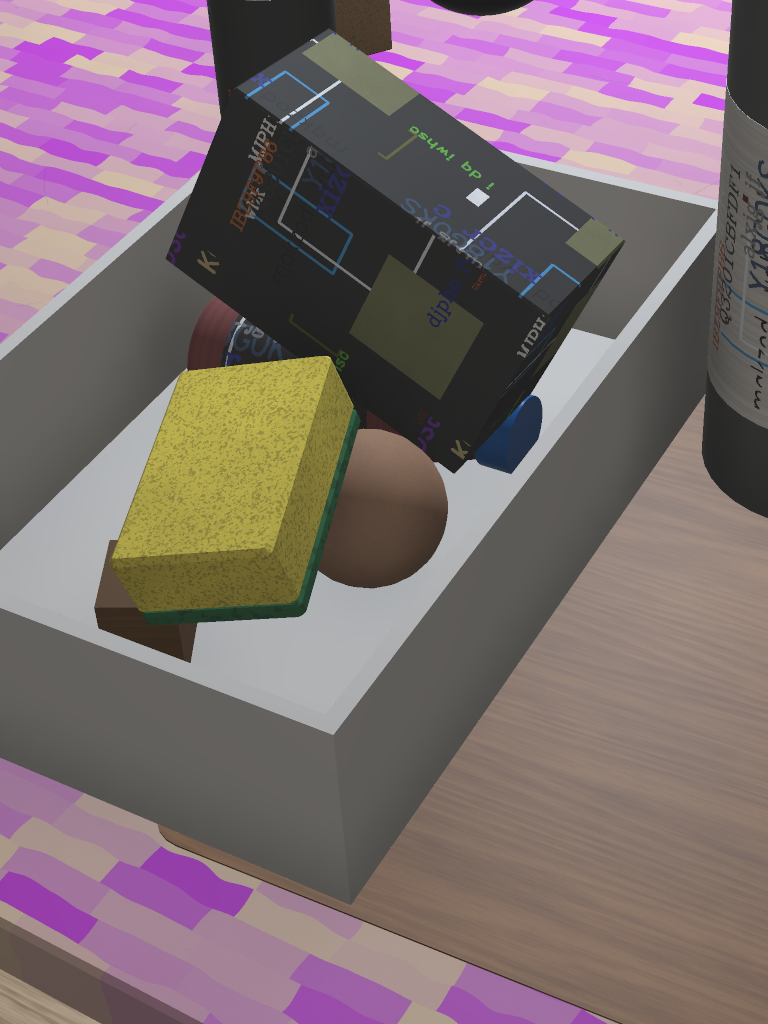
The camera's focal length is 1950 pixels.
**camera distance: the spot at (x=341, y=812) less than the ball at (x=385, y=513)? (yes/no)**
yes

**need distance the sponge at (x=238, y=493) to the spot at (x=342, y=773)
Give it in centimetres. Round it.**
Somewhere around 11 cm.

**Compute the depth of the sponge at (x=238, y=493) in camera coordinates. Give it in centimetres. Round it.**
About 61 cm from the camera.

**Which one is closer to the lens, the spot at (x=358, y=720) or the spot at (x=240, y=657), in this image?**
The spot at (x=358, y=720), it seems.

